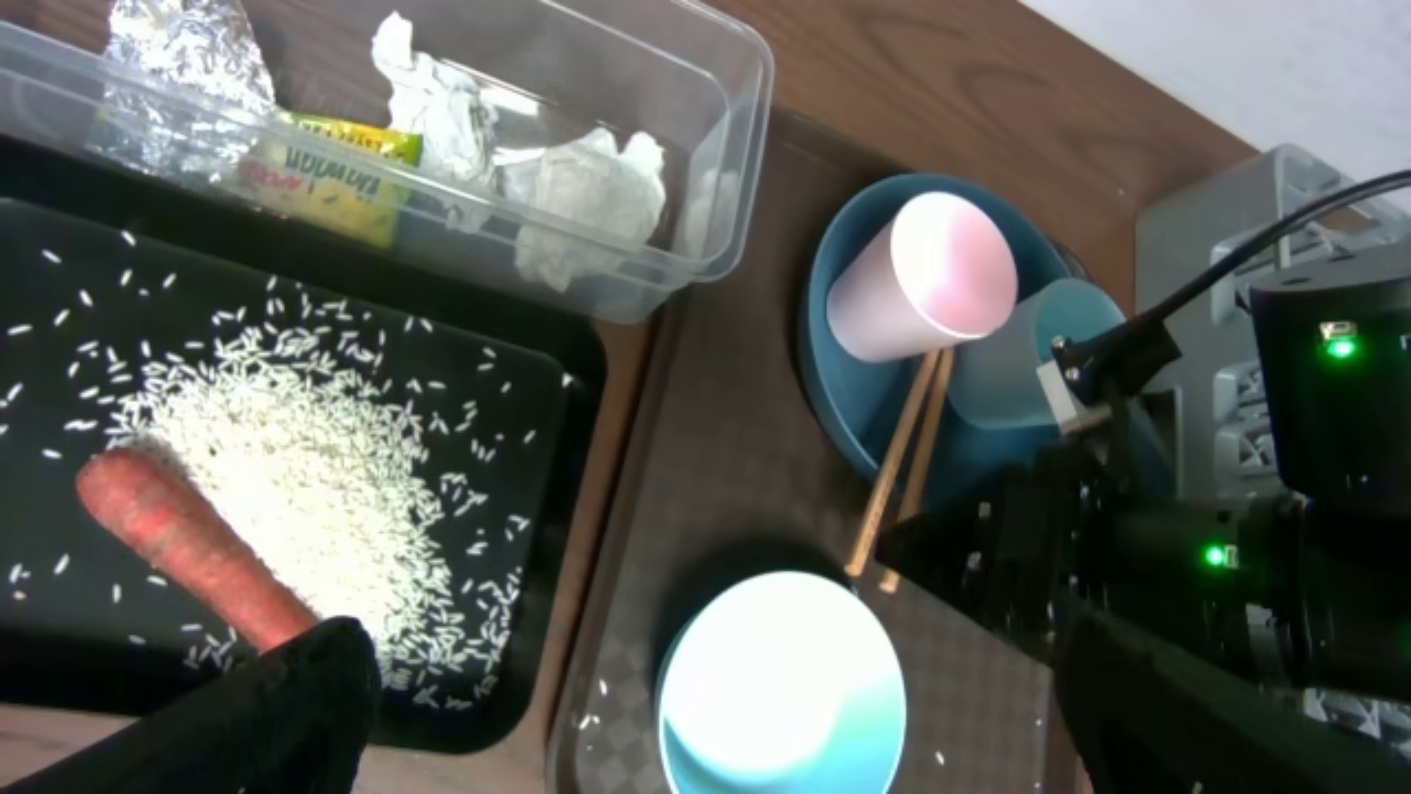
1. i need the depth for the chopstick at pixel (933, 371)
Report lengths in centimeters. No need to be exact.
About 39 cm.
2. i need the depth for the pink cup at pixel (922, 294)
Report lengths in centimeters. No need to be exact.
About 35 cm.
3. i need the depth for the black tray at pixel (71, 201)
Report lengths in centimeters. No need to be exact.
About 29 cm.
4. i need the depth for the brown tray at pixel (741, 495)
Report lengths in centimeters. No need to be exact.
About 38 cm.
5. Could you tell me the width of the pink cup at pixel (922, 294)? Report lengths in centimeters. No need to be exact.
About 10 cm.
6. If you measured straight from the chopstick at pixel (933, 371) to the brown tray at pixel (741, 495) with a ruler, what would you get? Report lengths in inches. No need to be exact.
About 5 in.
